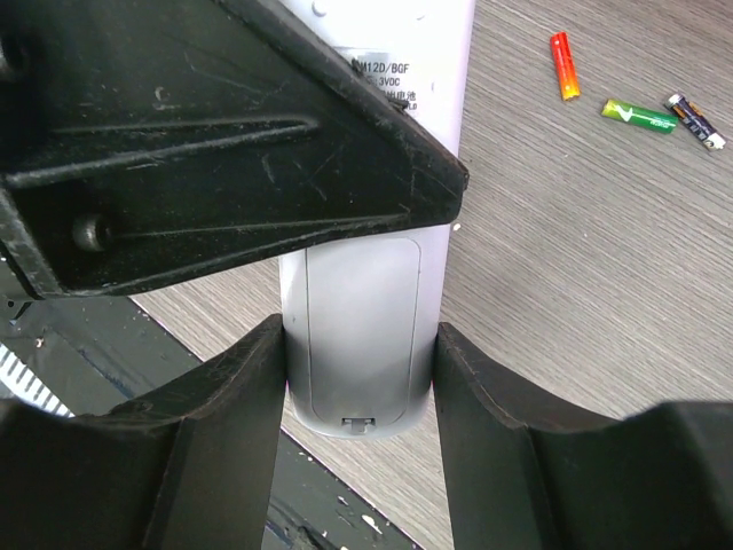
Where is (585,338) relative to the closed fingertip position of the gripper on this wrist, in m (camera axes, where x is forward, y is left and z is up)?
(0.134, -0.141, -0.023)

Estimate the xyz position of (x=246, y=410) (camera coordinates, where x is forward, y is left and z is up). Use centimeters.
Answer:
(9.0, 2.5, -2.7)

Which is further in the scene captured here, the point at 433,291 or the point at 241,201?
the point at 433,291

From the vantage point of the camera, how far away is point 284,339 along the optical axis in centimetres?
12.7

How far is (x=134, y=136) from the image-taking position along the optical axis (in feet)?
0.240

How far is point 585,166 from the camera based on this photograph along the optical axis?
28.7 centimetres

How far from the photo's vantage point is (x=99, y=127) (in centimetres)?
7.3

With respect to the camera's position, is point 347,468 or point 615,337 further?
point 347,468

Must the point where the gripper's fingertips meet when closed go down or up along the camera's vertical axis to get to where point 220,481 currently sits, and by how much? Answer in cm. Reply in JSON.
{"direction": "down", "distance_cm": 1.7}

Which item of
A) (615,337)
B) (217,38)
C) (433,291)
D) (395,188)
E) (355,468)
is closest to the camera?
(217,38)

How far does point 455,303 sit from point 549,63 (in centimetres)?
17.0

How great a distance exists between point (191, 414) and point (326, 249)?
0.048m

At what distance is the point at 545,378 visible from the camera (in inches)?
11.33

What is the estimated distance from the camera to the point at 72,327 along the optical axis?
1.171 ft

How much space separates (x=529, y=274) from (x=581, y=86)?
127mm

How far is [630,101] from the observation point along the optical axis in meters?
0.283

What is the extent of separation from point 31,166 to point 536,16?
0.321m

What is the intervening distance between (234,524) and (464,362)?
0.057 metres

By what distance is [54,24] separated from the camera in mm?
64

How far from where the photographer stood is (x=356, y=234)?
95mm

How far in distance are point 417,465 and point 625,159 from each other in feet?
0.791

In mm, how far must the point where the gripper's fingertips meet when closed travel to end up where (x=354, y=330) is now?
36

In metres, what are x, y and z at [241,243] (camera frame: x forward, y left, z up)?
(0.087, 0.025, 0.006)

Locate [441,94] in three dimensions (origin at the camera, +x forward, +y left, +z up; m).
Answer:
(0.091, -0.015, 0.037)

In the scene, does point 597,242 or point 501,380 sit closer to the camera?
point 501,380

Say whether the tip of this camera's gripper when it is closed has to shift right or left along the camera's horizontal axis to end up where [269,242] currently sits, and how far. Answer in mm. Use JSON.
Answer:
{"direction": "left", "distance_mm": 17}

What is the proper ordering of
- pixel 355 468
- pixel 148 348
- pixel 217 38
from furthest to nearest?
pixel 148 348 → pixel 355 468 → pixel 217 38
